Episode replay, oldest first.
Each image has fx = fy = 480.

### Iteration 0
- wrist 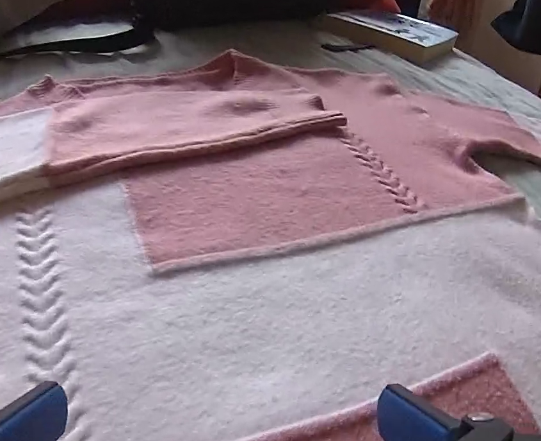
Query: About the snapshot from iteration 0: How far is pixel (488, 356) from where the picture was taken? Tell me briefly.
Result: The camera sees pixel (488, 356) at a depth of 209 millimetres.

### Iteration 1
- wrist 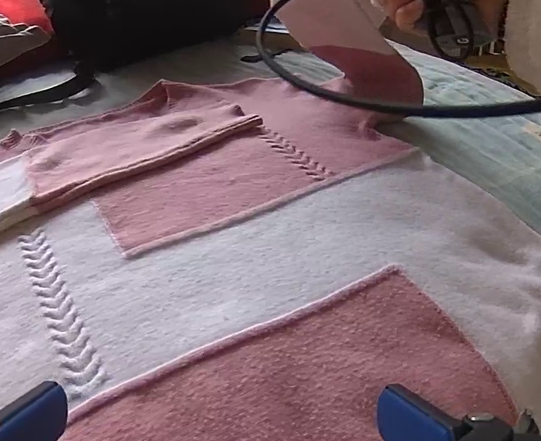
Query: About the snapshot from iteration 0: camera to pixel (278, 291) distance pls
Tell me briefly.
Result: The range from the camera to pixel (278, 291) is 223 millimetres.
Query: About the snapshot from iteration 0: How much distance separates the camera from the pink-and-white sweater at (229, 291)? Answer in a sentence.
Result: The camera sees the pink-and-white sweater at (229, 291) at a depth of 217 millimetres.
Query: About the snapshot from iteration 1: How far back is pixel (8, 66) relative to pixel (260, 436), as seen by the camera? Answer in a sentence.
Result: Subtracting the depth of pixel (260, 436) from that of pixel (8, 66) gives 452 millimetres.
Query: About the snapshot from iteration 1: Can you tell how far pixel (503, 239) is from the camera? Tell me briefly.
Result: Measured from the camera, pixel (503, 239) is 340 millimetres away.
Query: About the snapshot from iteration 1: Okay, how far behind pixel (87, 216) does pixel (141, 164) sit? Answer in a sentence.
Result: The depth of pixel (141, 164) exceeds that of pixel (87, 216) by 51 millimetres.
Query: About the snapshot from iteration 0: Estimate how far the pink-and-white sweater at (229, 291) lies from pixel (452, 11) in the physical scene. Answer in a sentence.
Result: The 3D distance between pixel (452, 11) and the pink-and-white sweater at (229, 291) comes to 2186 millimetres.
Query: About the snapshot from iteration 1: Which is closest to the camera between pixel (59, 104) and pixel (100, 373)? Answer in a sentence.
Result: When pixel (59, 104) and pixel (100, 373) are compared by distance to the camera, the closer is pixel (100, 373).
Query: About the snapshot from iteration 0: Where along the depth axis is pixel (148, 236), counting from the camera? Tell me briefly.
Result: The z-distance from the camera to pixel (148, 236) is 238 millimetres.
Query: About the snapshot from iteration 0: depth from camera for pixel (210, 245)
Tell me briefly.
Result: The photo places pixel (210, 245) at a depth of 241 millimetres.
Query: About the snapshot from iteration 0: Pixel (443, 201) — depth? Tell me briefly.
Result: The depth of pixel (443, 201) is 314 millimetres.
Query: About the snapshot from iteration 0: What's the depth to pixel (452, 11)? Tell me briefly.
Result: The photo places pixel (452, 11) at a depth of 1951 millimetres.
